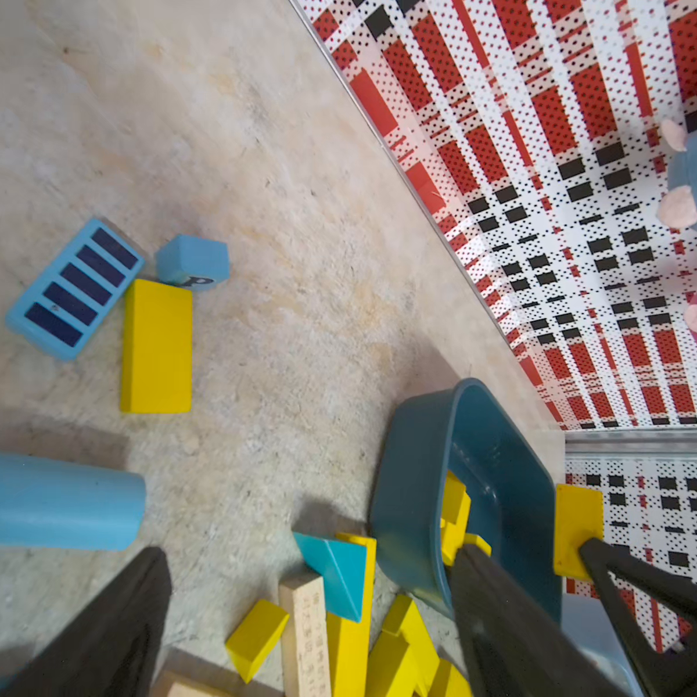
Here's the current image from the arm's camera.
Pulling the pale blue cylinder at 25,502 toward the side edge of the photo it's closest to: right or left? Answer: left
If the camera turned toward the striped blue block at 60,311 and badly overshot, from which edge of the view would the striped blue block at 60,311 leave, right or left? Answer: right
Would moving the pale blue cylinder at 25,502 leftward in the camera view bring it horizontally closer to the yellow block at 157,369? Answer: no
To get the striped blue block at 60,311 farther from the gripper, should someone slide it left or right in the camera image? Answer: left
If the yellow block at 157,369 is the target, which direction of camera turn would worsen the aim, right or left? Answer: right
